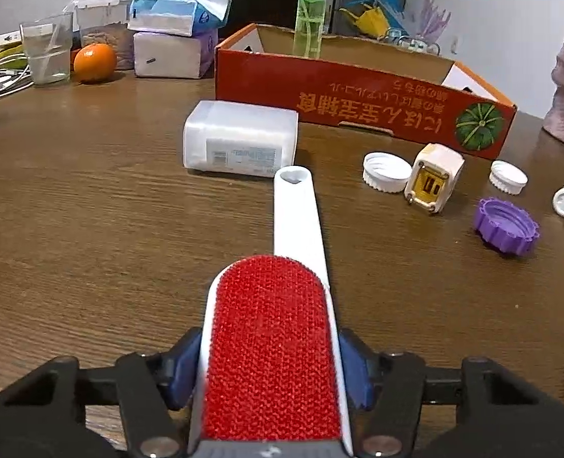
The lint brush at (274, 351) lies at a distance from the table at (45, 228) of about 189 mm.
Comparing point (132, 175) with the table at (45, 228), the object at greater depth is point (132, 175).
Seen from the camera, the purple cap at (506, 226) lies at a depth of 258 mm.
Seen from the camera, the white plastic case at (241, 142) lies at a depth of 256 mm.
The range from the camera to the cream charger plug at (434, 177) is 263 mm.
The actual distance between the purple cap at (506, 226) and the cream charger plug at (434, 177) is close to 70 mm.
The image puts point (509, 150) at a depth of 424 mm.
